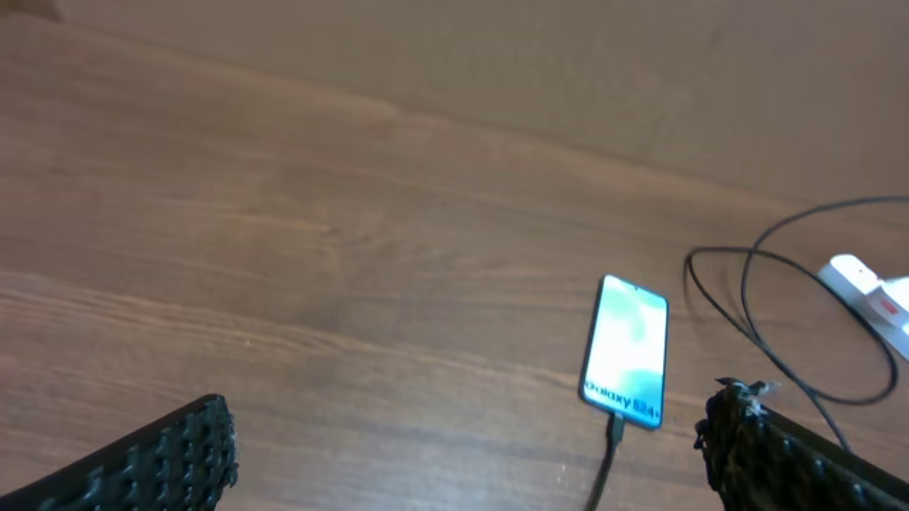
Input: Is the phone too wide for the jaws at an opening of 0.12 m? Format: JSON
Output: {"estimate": false}
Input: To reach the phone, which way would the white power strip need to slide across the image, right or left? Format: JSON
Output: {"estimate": "left"}
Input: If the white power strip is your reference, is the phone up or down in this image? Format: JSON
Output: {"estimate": "down"}
